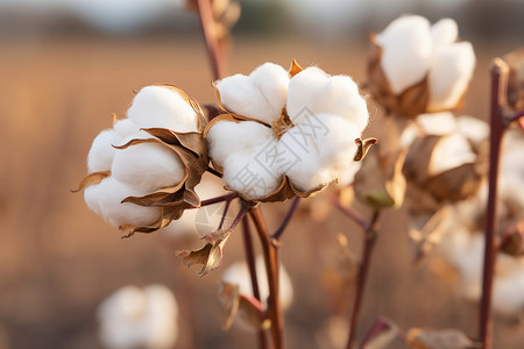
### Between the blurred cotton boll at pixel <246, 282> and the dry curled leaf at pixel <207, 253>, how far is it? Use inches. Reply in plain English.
Straight-line distance, the dry curled leaf at pixel <207, 253> to the blurred cotton boll at pixel <246, 282>: 14.0 in.

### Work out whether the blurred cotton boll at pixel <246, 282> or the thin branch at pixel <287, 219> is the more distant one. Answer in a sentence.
Of the blurred cotton boll at pixel <246, 282> and the thin branch at pixel <287, 219>, the one sitting further away is the blurred cotton boll.

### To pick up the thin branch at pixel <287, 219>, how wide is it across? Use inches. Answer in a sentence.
The physical width of the thin branch at pixel <287, 219> comes out to 0.1 in.

